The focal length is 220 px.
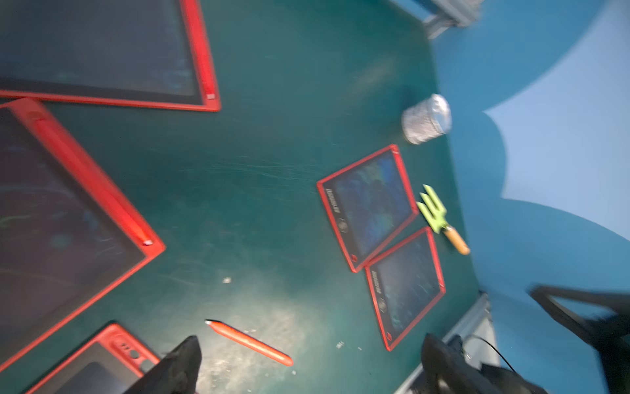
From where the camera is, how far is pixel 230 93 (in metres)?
0.257

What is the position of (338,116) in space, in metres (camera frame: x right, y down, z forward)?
(0.044, -0.147, 0.355)

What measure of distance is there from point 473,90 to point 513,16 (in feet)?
0.443

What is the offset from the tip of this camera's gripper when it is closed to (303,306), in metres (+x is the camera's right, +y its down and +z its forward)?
(-0.010, 0.061, 0.190)

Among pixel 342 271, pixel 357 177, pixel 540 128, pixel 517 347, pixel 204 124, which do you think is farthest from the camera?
pixel 517 347

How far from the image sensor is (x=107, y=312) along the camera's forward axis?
18.0 cm

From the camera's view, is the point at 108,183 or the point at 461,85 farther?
the point at 461,85

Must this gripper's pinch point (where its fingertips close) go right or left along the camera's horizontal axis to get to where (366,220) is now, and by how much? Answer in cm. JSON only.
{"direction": "right", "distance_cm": 9.2}

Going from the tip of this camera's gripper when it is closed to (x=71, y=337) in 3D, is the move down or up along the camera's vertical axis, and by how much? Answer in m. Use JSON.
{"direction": "down", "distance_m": 0.036}

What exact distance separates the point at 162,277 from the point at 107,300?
4.0cm

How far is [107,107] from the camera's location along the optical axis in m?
0.193

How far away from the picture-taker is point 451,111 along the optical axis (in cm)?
58.9

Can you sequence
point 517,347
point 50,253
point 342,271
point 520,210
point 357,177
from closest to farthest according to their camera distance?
point 50,253 < point 342,271 < point 357,177 < point 520,210 < point 517,347

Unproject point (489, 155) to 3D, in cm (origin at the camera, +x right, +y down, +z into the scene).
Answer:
(44.5, -13.7, 55.1)

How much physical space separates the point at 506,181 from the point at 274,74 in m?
0.586

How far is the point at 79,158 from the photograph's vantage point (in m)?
0.179

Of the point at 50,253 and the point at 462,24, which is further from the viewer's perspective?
the point at 462,24

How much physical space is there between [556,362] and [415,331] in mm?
440

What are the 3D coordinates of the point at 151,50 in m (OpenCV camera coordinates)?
(-0.155, -0.149, 0.214)

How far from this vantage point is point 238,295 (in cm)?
24.0

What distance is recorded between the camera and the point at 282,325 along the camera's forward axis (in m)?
0.266

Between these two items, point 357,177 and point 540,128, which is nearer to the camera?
point 357,177

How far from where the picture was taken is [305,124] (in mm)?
316

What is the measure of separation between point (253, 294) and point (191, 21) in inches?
11.23

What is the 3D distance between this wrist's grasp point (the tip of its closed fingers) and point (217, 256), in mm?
169

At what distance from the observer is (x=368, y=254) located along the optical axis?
36.3 cm

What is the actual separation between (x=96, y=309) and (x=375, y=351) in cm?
35.3
